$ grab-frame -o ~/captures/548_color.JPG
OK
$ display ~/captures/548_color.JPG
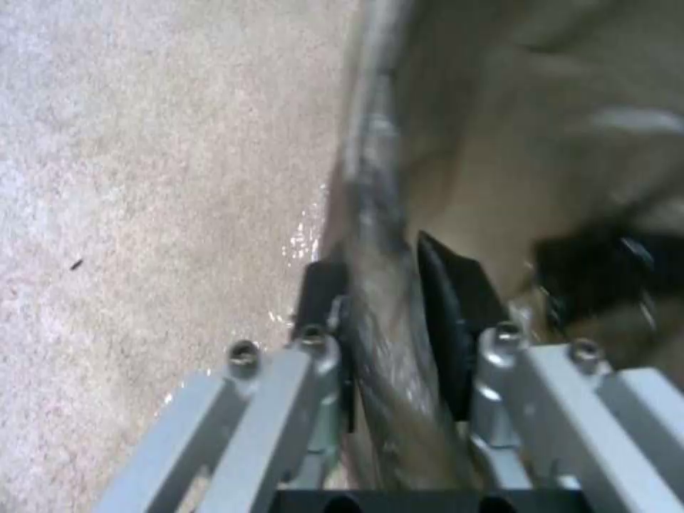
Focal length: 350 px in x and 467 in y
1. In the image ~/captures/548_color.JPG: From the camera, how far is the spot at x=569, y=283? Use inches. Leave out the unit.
9.6
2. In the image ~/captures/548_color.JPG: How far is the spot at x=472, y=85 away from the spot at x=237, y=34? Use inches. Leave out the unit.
12.8
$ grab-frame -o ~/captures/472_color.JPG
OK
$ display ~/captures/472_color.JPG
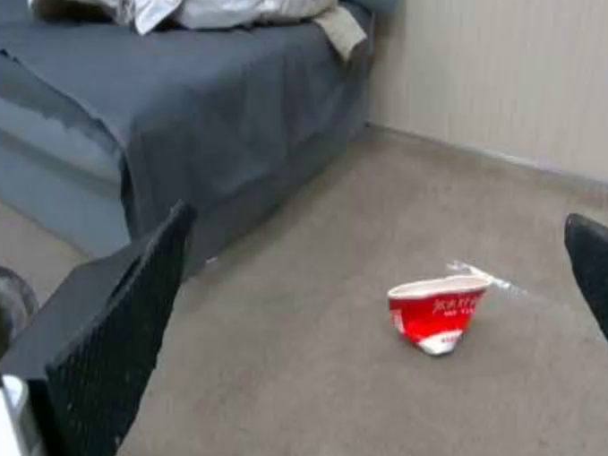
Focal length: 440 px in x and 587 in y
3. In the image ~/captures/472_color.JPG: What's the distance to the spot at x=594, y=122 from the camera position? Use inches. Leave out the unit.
37.4
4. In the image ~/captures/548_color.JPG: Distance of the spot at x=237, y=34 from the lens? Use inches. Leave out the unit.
16.1
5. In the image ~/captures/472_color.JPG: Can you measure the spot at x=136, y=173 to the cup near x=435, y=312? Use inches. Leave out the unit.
17.7
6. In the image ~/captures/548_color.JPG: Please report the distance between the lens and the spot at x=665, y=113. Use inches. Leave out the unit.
7.0
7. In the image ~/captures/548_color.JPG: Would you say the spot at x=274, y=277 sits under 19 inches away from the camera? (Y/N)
Y
